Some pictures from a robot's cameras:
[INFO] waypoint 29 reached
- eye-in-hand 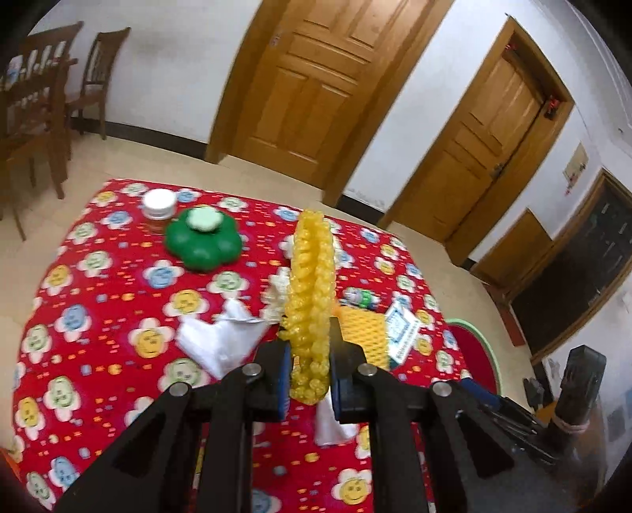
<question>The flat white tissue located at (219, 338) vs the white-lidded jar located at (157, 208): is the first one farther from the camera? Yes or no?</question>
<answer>No.</answer>
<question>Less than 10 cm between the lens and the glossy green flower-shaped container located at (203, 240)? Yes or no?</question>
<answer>No.</answer>
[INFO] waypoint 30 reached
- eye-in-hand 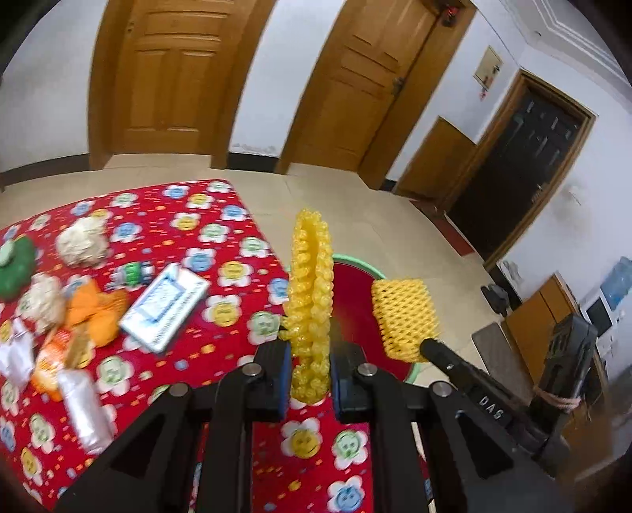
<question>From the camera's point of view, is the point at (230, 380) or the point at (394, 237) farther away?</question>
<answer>point at (394, 237)</answer>
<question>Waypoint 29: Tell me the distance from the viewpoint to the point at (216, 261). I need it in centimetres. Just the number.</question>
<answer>24.7</answer>
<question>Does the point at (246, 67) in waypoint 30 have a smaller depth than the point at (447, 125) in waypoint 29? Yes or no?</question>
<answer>Yes.</answer>
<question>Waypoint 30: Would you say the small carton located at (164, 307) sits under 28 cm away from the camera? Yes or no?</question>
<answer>Yes.</answer>
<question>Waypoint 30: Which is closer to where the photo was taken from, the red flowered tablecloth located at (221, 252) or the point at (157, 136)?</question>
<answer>red flowered tablecloth located at (221, 252)</answer>
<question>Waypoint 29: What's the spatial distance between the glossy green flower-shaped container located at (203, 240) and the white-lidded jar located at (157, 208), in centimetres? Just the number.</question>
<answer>6.7</answer>
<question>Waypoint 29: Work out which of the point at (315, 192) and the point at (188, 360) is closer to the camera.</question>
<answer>point at (188, 360)</answer>
